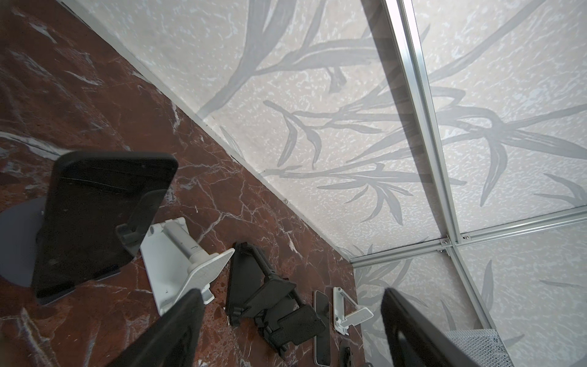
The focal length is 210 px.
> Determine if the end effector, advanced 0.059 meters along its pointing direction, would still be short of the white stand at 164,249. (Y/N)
Y
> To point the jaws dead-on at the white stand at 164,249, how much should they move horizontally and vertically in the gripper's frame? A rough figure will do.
0.17 meters left; 0.11 meters down
